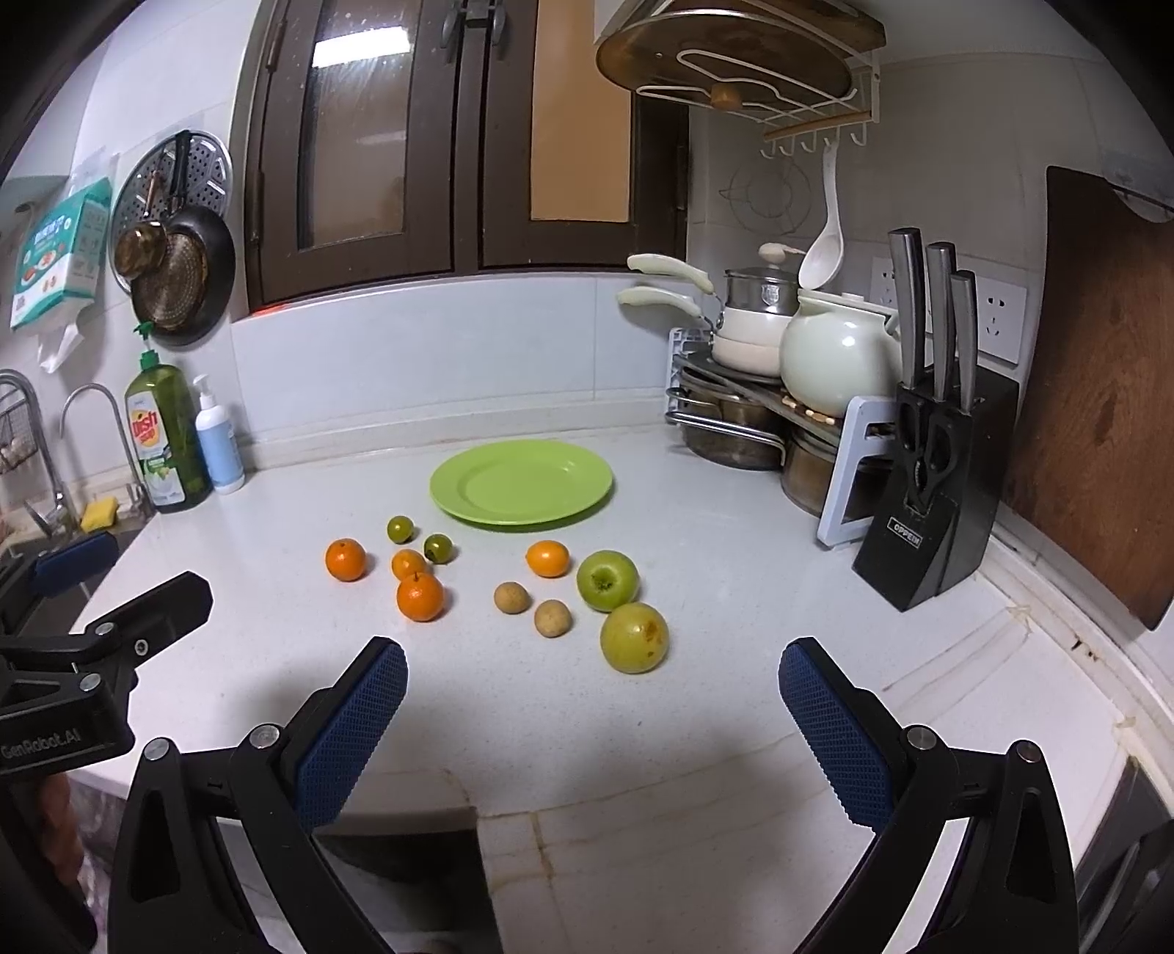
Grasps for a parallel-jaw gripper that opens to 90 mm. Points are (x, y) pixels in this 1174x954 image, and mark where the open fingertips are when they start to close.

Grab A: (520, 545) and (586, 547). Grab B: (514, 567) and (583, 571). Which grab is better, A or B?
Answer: B

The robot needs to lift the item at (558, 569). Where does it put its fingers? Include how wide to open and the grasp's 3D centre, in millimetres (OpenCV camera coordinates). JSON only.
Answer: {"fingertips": [[504, 567], [592, 567]], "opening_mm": 80, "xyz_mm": [-41, 58, 406]}

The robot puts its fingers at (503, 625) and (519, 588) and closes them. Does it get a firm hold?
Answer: Yes

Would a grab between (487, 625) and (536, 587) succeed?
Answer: Yes

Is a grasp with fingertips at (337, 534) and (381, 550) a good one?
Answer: No

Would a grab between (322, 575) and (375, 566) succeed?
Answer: Yes

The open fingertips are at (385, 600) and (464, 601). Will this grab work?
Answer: Yes

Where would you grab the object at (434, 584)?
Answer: [[382, 605], [464, 613]]

